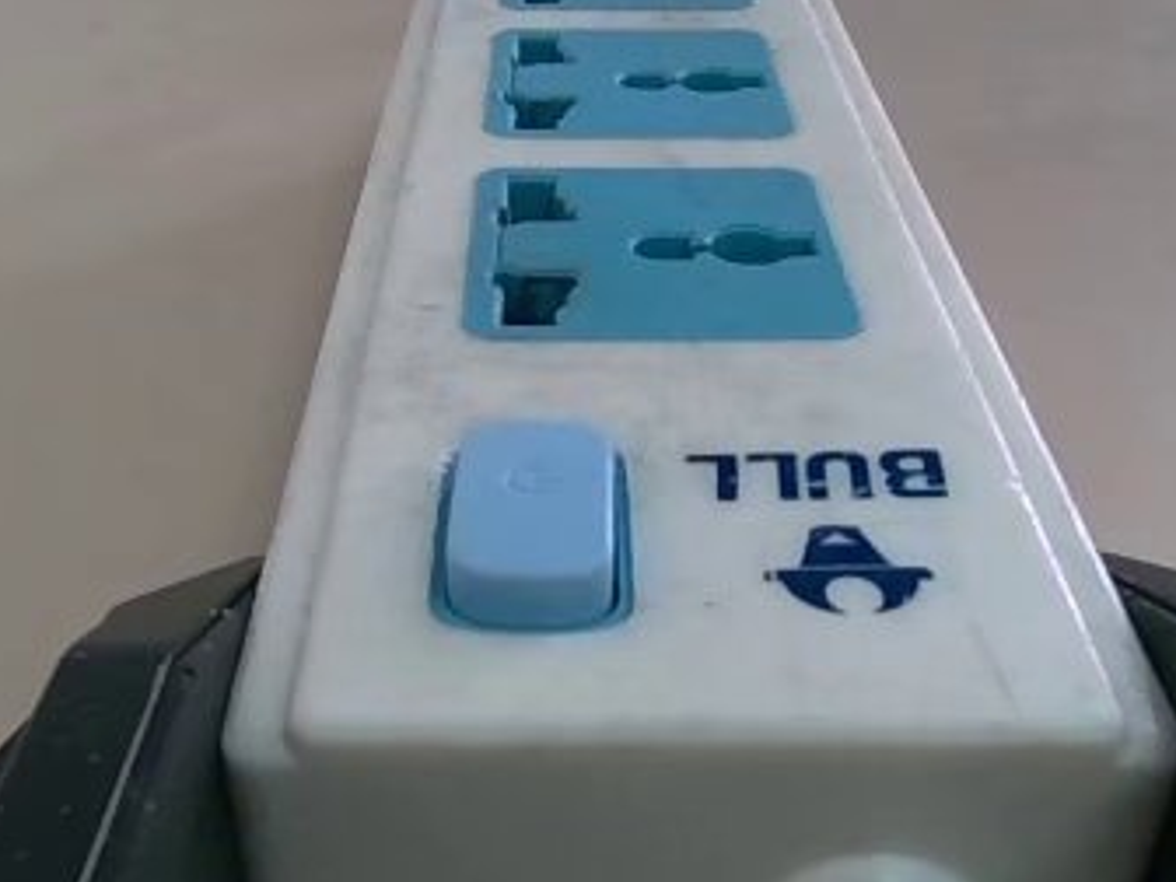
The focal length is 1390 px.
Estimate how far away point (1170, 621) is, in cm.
8.5
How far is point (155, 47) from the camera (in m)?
0.278
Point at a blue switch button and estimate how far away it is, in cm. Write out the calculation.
Pixel: (530, 551)
Edges: (442, 525), (624, 525)
Span in the image = 624 - 442 = 182 px
True span ≈ 1.2 cm
Depth = focal length · true span / span in the image = 1390 · 1.2 / 182 = 9.2 cm
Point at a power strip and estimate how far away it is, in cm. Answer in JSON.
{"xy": [694, 652], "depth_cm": 8.4}
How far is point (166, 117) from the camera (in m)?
0.247
